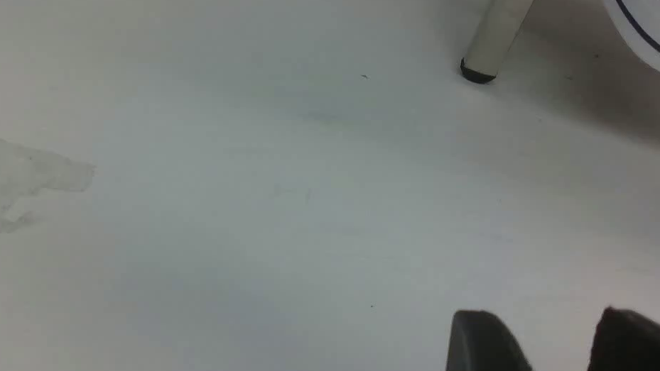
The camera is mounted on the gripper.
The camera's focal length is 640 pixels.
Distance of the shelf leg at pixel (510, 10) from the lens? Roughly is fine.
Close to 35cm.
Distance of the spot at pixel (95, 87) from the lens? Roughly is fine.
Close to 30cm.
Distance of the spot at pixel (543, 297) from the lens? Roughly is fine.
Close to 28cm.
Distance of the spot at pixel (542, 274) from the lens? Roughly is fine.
Close to 29cm.
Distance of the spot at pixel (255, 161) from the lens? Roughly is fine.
Close to 29cm.
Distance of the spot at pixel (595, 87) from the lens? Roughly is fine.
Close to 42cm.
